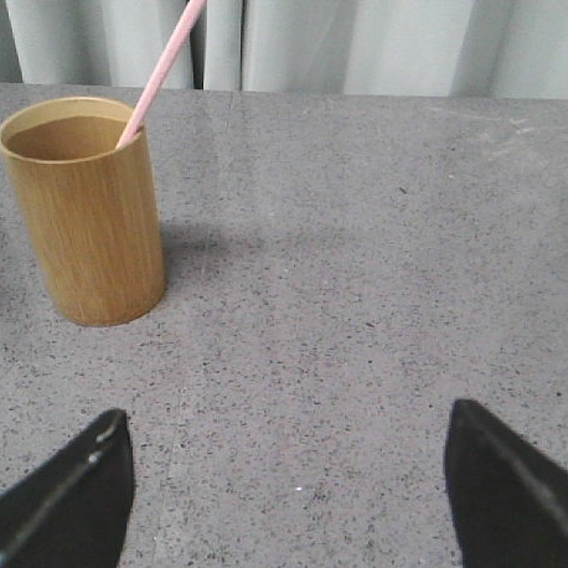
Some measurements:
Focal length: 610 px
Work out how long the tall tan bamboo cylinder is. Measure in centimetres. Roughly is fine.
about 15 cm
Length of the straight line joining the tall tan bamboo cylinder at column 86, row 197 and the thin pale pink chopstick at column 151, row 83? Measure in centimetres. Roughly is fine.
about 7 cm
Set the gripper width for the tall tan bamboo cylinder: how wide is it? Measure in centimetres. Roughly is fine.
about 8 cm
